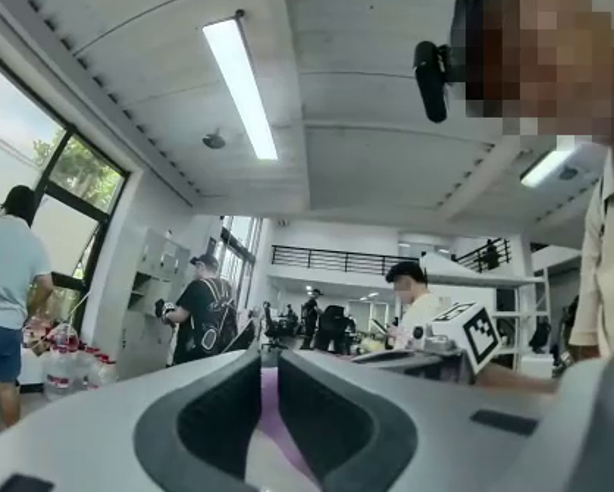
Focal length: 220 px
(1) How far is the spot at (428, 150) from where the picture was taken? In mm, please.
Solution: Its depth is about 2149 mm.
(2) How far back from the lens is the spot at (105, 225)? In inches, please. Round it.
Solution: Approximately 80 in.
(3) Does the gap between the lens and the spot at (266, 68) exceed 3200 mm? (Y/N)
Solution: N.
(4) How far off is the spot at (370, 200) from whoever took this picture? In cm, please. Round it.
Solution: The spot at (370, 200) sits about 326 cm away.
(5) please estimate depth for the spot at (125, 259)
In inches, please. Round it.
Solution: About 75 in.
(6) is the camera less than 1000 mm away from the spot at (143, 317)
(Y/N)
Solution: N.
